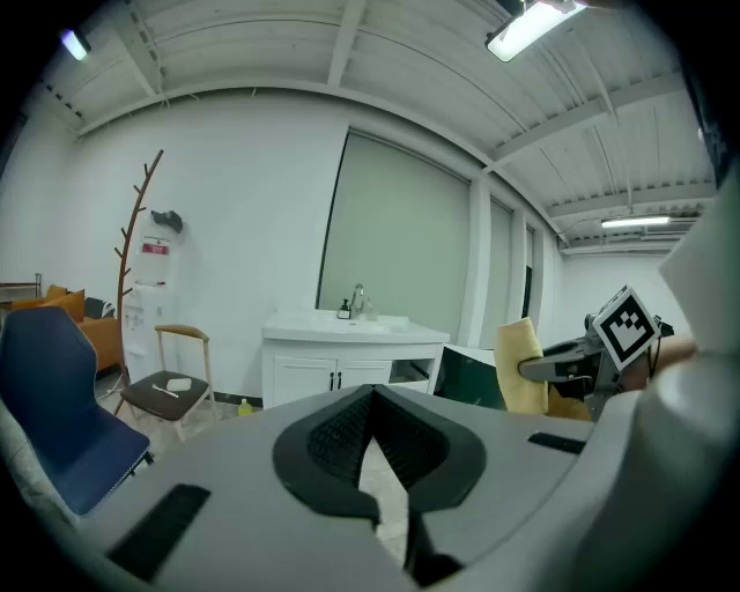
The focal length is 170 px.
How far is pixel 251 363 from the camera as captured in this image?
1.088 m

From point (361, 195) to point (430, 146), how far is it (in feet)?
3.363

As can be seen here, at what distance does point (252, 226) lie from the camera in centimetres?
104.0

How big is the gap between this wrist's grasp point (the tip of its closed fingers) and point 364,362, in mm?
781

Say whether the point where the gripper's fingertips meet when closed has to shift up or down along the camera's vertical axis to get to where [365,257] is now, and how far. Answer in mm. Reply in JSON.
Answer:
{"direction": "up", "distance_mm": 386}

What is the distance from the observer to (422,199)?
5.364ft

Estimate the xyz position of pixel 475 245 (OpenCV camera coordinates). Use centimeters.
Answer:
(122.0, -58.7, 180.4)

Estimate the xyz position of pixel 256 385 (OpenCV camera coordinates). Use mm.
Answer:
(-871, 682, 1104)

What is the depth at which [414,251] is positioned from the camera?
1.619 m

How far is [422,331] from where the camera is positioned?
44.13 inches

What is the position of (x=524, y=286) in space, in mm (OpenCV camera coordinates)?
(2321, -152, 2132)

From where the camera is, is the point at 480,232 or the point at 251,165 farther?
the point at 480,232

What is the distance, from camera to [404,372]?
4.146 feet

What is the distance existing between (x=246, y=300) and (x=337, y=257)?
0.749m

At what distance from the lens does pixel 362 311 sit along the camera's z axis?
1.293 m

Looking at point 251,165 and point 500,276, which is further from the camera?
point 500,276

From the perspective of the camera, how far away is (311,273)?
120.5 cm

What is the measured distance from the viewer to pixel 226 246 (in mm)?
984

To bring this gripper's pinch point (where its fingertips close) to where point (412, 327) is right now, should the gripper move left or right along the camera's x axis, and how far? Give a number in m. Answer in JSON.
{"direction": "right", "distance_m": 0.295}

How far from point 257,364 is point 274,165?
150.6cm

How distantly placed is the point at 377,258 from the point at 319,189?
0.734 metres

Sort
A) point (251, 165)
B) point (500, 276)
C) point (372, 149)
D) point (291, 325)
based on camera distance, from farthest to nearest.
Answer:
1. point (500, 276)
2. point (372, 149)
3. point (251, 165)
4. point (291, 325)

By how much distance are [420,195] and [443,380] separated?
177.3 centimetres

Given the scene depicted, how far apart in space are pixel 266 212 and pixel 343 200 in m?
0.640

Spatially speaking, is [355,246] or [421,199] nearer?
[355,246]

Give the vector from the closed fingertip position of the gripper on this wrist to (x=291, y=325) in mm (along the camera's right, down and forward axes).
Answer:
(-370, 82, 649)

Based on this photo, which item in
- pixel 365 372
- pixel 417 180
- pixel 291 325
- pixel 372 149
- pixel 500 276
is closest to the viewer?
pixel 291 325
